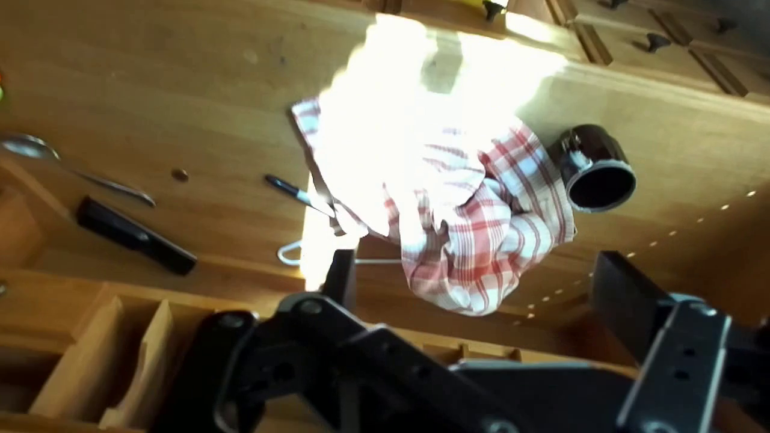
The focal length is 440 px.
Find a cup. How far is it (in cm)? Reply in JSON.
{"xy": [586, 154], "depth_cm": 47.3}
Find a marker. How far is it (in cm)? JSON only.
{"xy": [301, 196], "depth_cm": 65.1}
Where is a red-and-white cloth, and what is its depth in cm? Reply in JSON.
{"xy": [442, 188], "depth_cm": 54.8}
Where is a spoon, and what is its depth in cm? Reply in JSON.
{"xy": [25, 145], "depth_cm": 61.6}
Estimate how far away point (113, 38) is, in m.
0.498
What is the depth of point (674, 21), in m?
0.610
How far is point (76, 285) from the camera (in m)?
0.577
